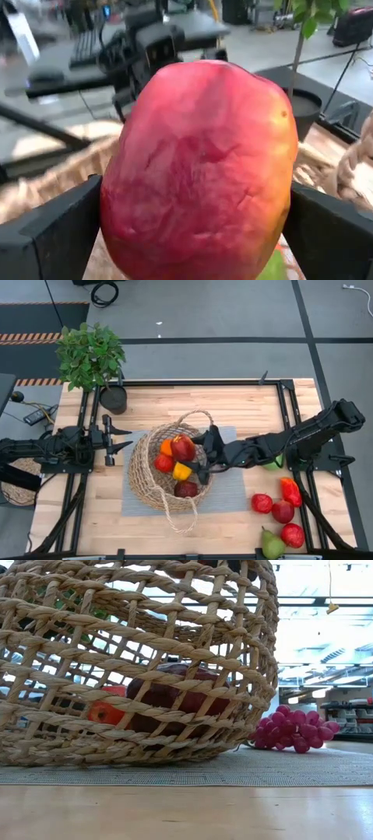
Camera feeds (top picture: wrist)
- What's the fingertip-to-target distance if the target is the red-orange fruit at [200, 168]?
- I'd put it at 34 millimeters.
